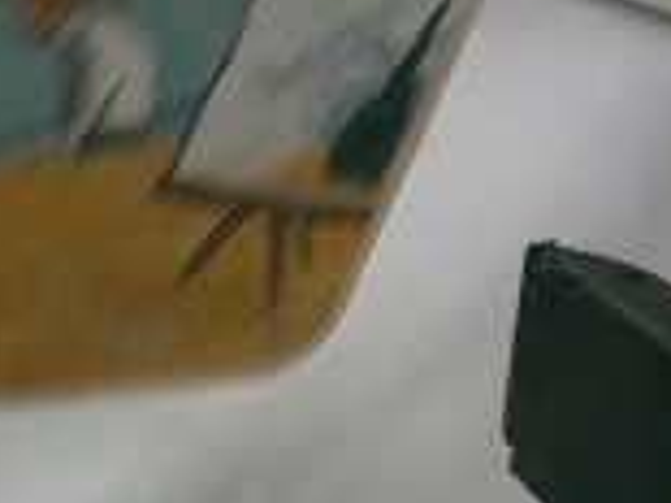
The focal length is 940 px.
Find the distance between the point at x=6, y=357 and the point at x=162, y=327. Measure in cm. 2.5 cm
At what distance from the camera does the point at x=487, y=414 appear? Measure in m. 0.215 m
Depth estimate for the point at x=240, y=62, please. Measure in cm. 12.5 cm
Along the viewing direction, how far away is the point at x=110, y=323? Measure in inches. 5.4 in
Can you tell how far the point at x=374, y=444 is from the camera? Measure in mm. 206 mm
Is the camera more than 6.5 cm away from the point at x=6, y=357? Yes
